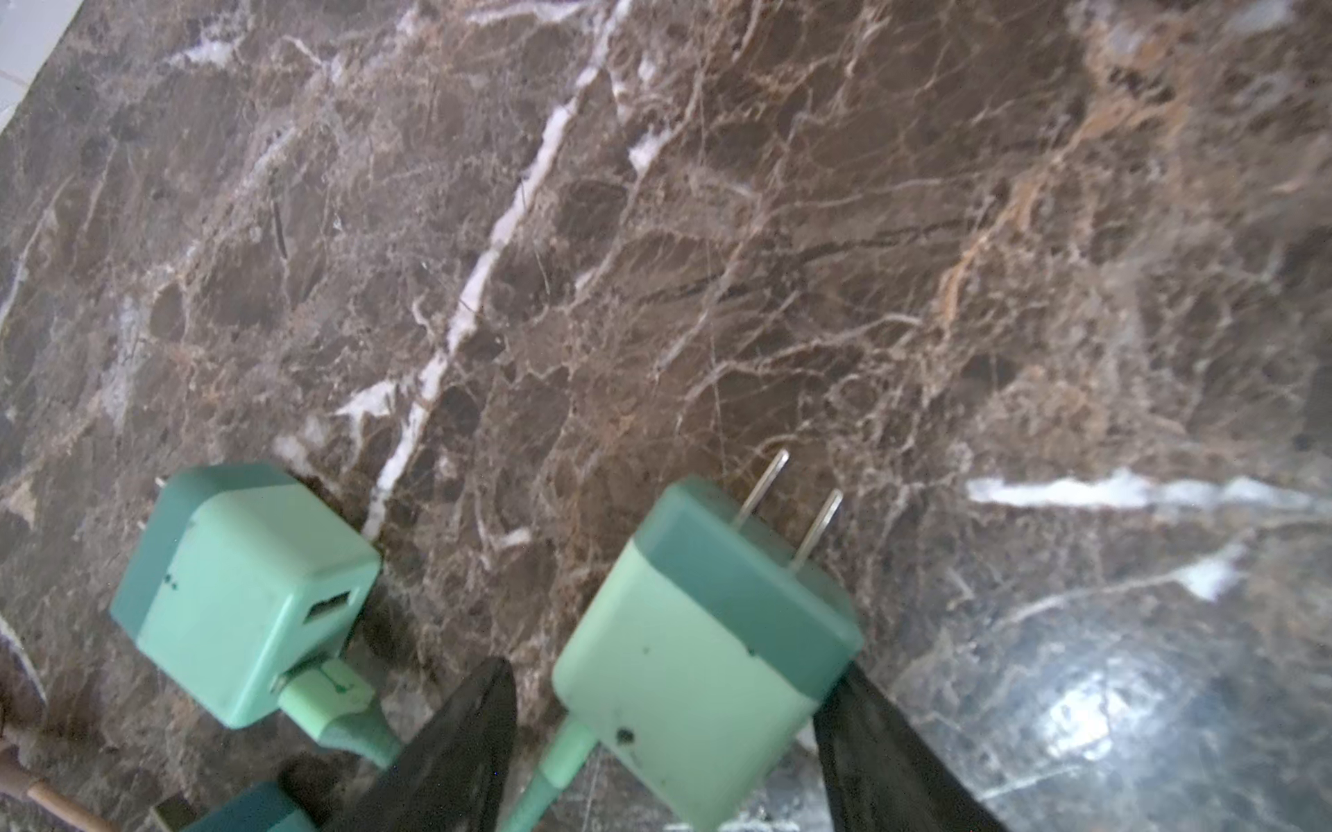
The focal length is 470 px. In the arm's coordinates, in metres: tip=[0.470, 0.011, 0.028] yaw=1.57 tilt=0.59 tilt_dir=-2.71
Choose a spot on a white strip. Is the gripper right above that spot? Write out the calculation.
White strip: at (552, 136)
Going straight down, the gripper lands at: (660, 678)
Offset right in the image ≈ -0.031 m
Offset up in the image ≈ 0.118 m
Image right, in the arm's axes = (cos(yaw), sin(yaw)) = (cos(1.57), sin(1.57)) = (0.001, 1.000)
Image up, in the arm's axes = (-sin(yaw), cos(yaw)) = (-1.000, 0.001)
Move = offset right × image right + offset up × image up = -0.031 × (0.001, 1.000) + 0.118 × (-1.000, 0.001) = (-0.118, -0.031) m
Goal = tip + move = (0.470, 0.011) + (-0.118, -0.031) = (0.352, -0.020) m
Length of the move = √((-0.118)² + (-0.031)²) = 0.122 m
Lined up (within 0.02 m)? 0.122 ≥ 0.02, so no
